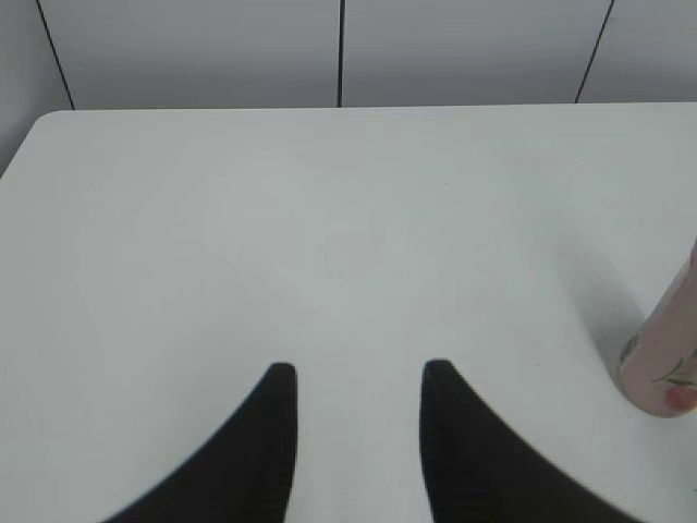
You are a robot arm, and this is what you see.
Operator question: is the master kong oolong tea bottle seen at (663, 365) on the right of the gripper? (yes/no) Yes
how much further does the gripper need to advance to be level with the master kong oolong tea bottle seen at (663, 365) 0.232 m
